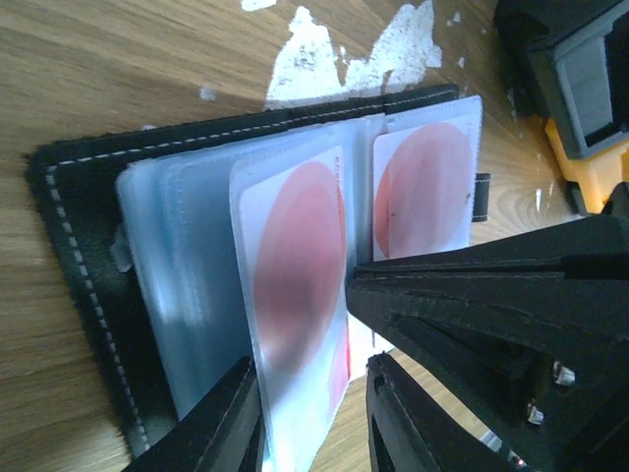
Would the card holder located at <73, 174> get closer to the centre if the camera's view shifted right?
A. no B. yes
A
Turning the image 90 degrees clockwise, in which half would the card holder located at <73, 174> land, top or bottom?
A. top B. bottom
A
